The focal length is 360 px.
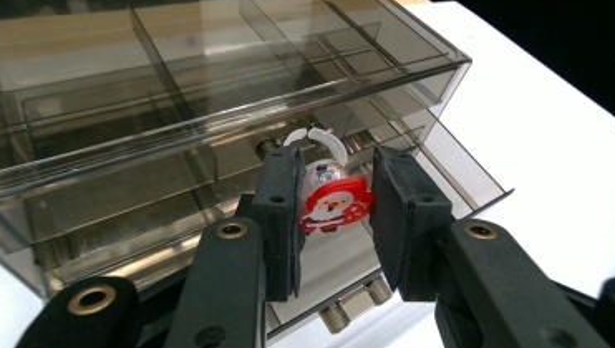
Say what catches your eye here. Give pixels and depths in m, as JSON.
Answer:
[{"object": "santa ornament", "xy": [330, 199], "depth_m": 0.097}]

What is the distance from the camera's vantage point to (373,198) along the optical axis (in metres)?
0.104

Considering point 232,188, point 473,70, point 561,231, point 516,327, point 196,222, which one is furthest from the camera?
point 473,70

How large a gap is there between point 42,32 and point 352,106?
16.0cm

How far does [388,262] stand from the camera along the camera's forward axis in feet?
0.305

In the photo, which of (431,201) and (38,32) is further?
(38,32)

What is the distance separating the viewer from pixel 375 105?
7.23 inches

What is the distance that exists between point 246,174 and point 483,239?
12.3 centimetres

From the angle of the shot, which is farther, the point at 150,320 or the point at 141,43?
the point at 141,43

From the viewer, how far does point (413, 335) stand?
8.06 inches

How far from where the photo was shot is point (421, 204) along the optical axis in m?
0.078

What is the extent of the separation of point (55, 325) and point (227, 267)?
1.04 inches

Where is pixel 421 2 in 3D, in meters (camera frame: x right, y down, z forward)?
(0.157, -0.236, 0.490)

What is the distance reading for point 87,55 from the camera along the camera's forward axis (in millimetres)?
191

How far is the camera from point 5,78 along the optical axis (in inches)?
6.79

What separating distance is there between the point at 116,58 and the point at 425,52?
17.3 centimetres

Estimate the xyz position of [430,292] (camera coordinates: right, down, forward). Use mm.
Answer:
(29, 28, 85)

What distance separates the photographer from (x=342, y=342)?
0.196 metres
